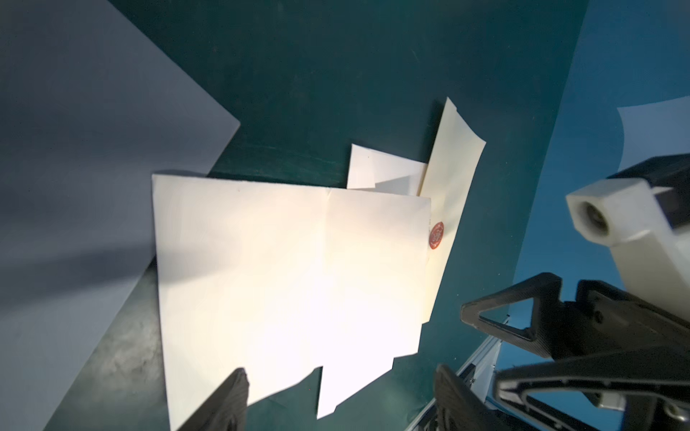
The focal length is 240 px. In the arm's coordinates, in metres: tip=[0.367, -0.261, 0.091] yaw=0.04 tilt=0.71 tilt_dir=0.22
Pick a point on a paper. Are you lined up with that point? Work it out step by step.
Paper: at (291, 268)
Where the gripper would land if it went straight down: (261, 284)
Error right in the picture ≈ 0.020 m
Error up in the picture ≈ 0.004 m
Picture right, in the arm's axes = (cos(yaw), sin(yaw)) = (cos(0.04), sin(0.04)) = (0.999, 0.040)
Picture up, in the arm's axes = (-sin(yaw), cos(yaw)) = (-0.040, 0.999)
Move = error right × picture right + error up × picture up = 0.020 × (0.999, 0.040) + 0.004 × (-0.040, 0.999) = (0.020, 0.005) m
Goal = tip + move = (0.367, -0.261) + (0.020, 0.005) = (0.387, -0.256) m
Length of the move = √(0.020² + 0.005²) = 0.021 m
Lined up (within 0.02 m)? 0.021 ≥ 0.02, so no
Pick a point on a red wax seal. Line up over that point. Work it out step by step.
Red wax seal: at (437, 232)
Where the gripper would land if it went straight down: (261, 284)
Error right in the picture ≈ 0.202 m
Error up in the picture ≈ -0.016 m, after correcting for the viewing angle (in raw pixels, the point is above the landing spot)
Picture right, in the arm's axes = (cos(yaw), sin(yaw)) = (cos(0.04), sin(0.04)) = (0.999, 0.040)
Picture up, in the arm's axes = (-sin(yaw), cos(yaw)) = (-0.040, 0.999)
Move = error right × picture right + error up × picture up = 0.202 × (0.999, 0.040) + (-0.016) × (-0.040, 0.999) = (0.202, -0.008) m
Goal = tip + move = (0.367, -0.261) + (0.202, -0.008) = (0.569, -0.269) m
Length of the move = √(0.202² + (-0.008)²) = 0.202 m
Already lined up (within 0.02 m)? 0.202 ≥ 0.02, so no
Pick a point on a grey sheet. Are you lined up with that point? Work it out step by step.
Grey sheet: at (106, 115)
Where the gripper would land if it went straight down: (261, 284)
Error right in the picture ≈ -0.049 m
Error up in the picture ≈ 0.088 m
Picture right, in the arm's axes = (cos(yaw), sin(yaw)) = (cos(0.04), sin(0.04)) = (0.999, 0.040)
Picture up, in the arm's axes = (-sin(yaw), cos(yaw)) = (-0.040, 0.999)
Move = error right × picture right + error up × picture up = -0.049 × (0.999, 0.040) + 0.088 × (-0.040, 0.999) = (-0.052, 0.086) m
Goal = tip + move = (0.367, -0.261) + (-0.052, 0.086) = (0.315, -0.175) m
Length of the move = √((-0.052)² + 0.086²) = 0.100 m
Lined up (within 0.02 m)? 0.100 ≥ 0.02, so no
